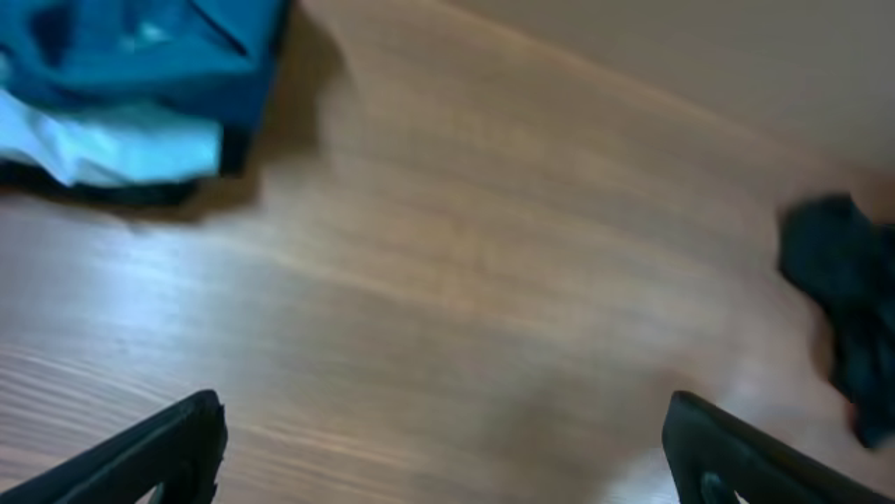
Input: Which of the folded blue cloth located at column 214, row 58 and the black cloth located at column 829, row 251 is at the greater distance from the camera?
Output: black cloth
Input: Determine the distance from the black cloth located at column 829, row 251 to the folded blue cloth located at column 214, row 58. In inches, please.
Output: 29.6
